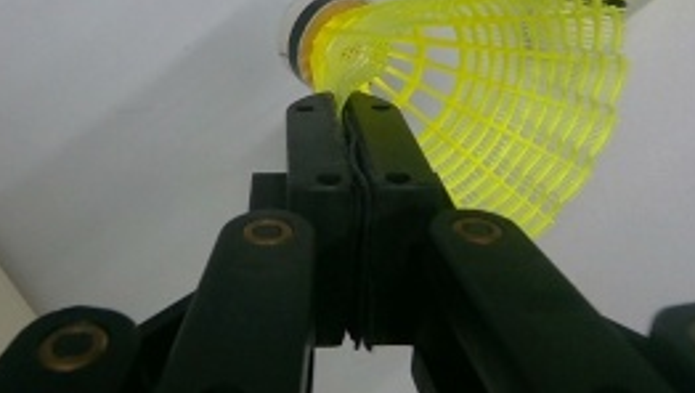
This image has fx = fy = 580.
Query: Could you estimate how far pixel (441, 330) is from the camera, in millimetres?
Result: Roughly 83 millimetres from the viewpoint.
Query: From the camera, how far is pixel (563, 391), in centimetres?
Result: It's about 5.7 centimetres away.
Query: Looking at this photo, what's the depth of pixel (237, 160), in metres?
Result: Close to 0.201 metres.
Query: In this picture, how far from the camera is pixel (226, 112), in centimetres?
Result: About 20.0 centimetres from the camera.
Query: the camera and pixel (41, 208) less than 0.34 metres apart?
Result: Yes.
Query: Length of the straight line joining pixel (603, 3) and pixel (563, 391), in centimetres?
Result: Approximately 15.7 centimetres.
